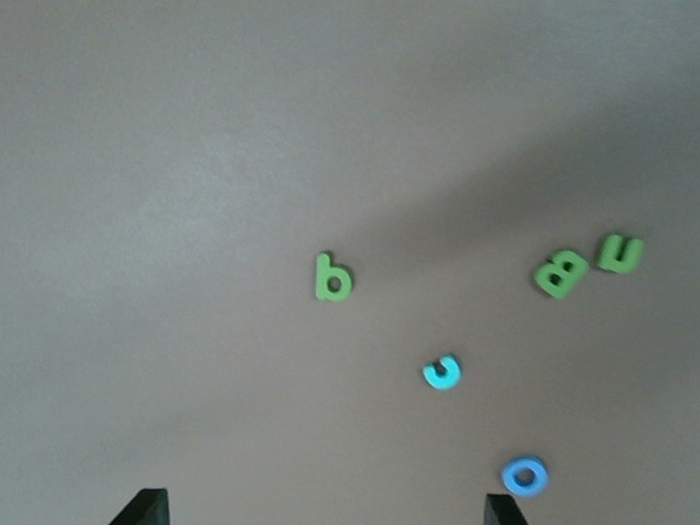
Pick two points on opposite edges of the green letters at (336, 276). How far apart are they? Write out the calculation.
True span: about 2.6 cm
Endpoints: (315, 276), (352, 276)
Span in the image = 352 - 315 = 37 px
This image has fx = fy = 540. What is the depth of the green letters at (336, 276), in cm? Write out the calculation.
Distance from the camera = focal length * true span / span in the image = 540 * 2.6 / 37 = 37.9 cm
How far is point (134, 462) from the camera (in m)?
0.43
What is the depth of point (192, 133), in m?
0.35
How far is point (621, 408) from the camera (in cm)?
40.4
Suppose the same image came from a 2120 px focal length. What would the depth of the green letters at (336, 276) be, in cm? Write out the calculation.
Distance from the camera = focal length * true span / span in the image = 2120 * 2.6 / 37 = 149.0 cm
